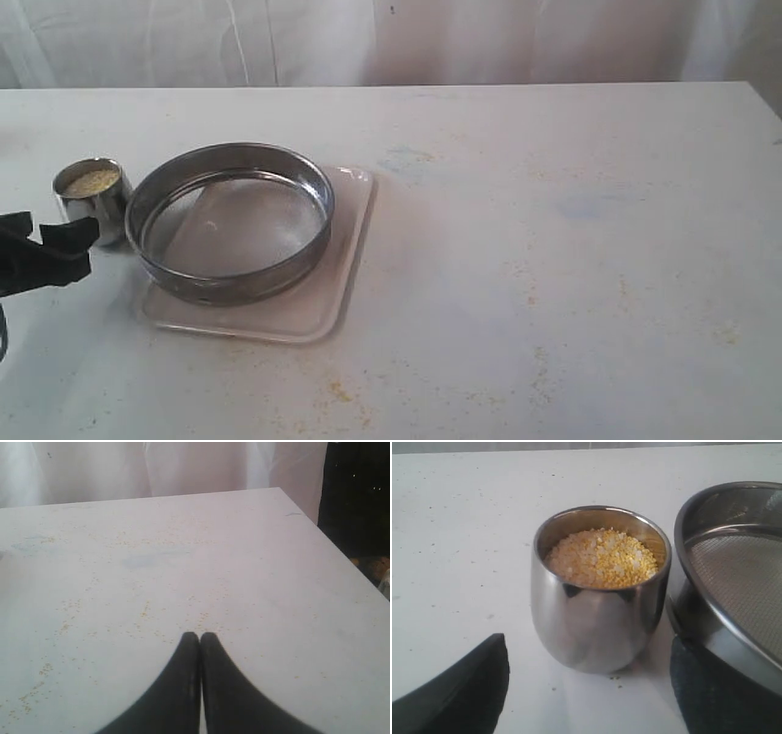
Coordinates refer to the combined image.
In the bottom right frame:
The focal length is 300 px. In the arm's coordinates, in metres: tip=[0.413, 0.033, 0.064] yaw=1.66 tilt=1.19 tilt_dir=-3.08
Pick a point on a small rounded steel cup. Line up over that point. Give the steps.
Small rounded steel cup: at (596, 618)
Going straight down, the gripper lands at: (581, 721)
Error right in the image ≈ 0.003 m
Error up in the image ≈ 0.026 m
Image right, in the arm's axes = (cos(yaw), sin(yaw)) = (cos(1.66), sin(1.66)) = (-0.089, 0.996)
Image up, in the arm's axes = (-sin(yaw), cos(yaw)) = (-0.996, -0.089)
Move = error right * image right + error up * image up = 0.003 * (-0.089, 0.996) + 0.026 * (-0.996, -0.089) = (-0.026, 0.001) m
Goal = tip + move = (0.413, 0.033) + (-0.026, 0.001) = (0.387, 0.034) m
Length of the move = sqrt((-0.026)^2 + 0.001^2) = 0.026 m
Lined up to begin with (within 0.02 m)? 0.026 >= 0.02, so no
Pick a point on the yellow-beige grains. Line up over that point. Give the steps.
Yellow-beige grains: at (602, 557)
Going straight down, the gripper lands at: (581, 721)
Error right in the image ≈ 0.008 m
Error up in the image ≈ 0.069 m
Image right, in the arm's axes = (cos(yaw), sin(yaw)) = (cos(1.66), sin(1.66)) = (-0.089, 0.996)
Image up, in the arm's axes = (-sin(yaw), cos(yaw)) = (-0.996, -0.089)
Move = error right * image right + error up * image up = 0.008 * (-0.089, 0.996) + 0.069 * (-0.996, -0.089) = (-0.069, 0.002) m
Goal = tip + move = (0.413, 0.033) + (-0.069, 0.002) = (0.344, 0.035) m
Length of the move = sqrt((-0.069)^2 + 0.002^2) = 0.069 m
Lined up to begin with (within 0.02 m)? 0.069 >= 0.02, so no
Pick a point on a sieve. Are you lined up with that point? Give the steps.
Sieve: at (733, 576)
Going straight down, the gripper lands at: (581, 721)
Error right in the image ≈ 0.111 m
Error up in the image ≈ 0.100 m
Image right, in the arm's axes = (cos(yaw), sin(yaw)) = (cos(1.66), sin(1.66)) = (-0.089, 0.996)
Image up, in the arm's axes = (-sin(yaw), cos(yaw)) = (-0.996, -0.089)
Move = error right * image right + error up * image up = 0.111 * (-0.089, 0.996) + 0.100 * (-0.996, -0.089) = (-0.109, 0.102) m
Goal = tip + move = (0.413, 0.033) + (-0.109, 0.102) = (0.304, 0.135) m
Length of the move = sqrt((-0.109)^2 + 0.102^2) = 0.149 m
Lined up (within 0.02 m)? 0.149 >= 0.02, so no
